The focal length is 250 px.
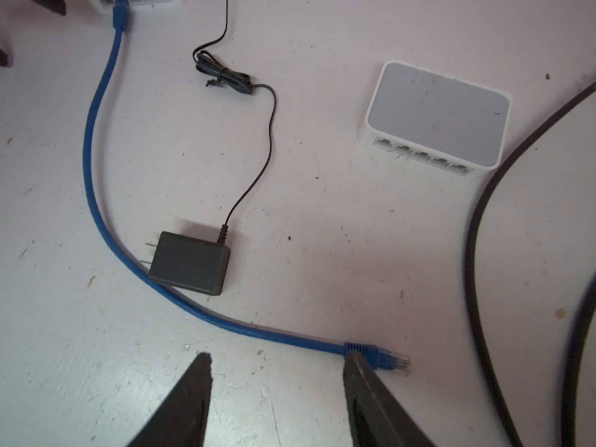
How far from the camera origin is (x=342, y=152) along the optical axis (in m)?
0.224

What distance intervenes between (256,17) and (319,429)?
1.147 feet

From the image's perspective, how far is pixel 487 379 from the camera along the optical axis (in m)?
0.184

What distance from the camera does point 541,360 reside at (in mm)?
191

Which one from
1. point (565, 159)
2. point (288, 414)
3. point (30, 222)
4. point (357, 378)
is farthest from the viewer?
point (565, 159)

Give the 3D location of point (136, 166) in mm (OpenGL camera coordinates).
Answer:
(-147, 49, -214)

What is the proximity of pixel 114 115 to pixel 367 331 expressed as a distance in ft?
0.943

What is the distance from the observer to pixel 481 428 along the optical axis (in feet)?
0.586

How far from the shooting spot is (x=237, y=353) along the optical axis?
7.17 inches

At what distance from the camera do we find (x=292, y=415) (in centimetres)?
17.4

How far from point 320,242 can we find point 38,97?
310 mm

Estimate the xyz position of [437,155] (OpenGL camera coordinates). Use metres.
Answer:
(0.105, 0.049, -0.204)

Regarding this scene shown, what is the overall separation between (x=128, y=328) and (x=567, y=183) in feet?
1.195

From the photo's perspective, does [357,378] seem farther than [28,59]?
No

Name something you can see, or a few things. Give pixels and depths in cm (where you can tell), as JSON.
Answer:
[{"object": "black power adapter", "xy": [189, 263], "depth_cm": 17.1}, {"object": "free plug", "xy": [387, 360], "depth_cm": 18.2}, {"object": "blue cable", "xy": [88, 154]}]

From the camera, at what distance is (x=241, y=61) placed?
0.245m

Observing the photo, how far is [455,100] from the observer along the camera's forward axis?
21.4 centimetres
